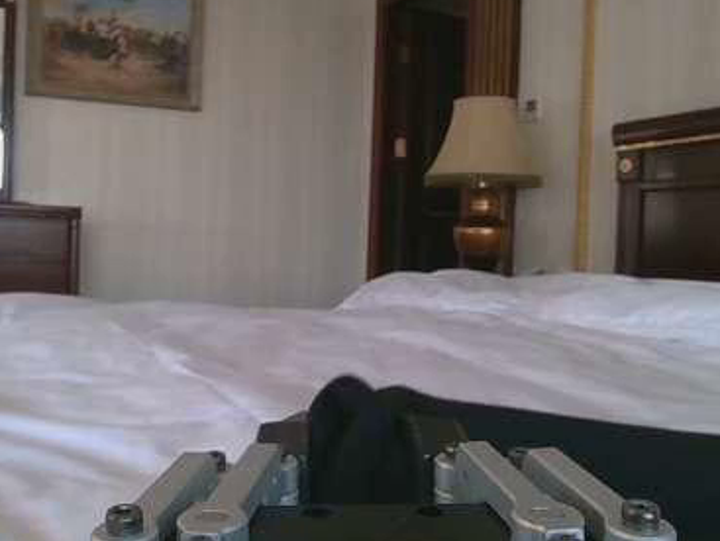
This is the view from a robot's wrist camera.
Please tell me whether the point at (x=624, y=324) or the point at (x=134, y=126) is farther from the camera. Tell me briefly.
The point at (x=134, y=126) is further.
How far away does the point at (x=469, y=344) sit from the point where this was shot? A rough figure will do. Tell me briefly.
The depth is 1.0 metres.
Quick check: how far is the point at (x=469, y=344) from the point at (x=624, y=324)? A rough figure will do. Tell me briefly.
Somewhere around 0.4 metres.
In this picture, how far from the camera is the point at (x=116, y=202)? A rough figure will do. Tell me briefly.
About 3.5 metres from the camera.
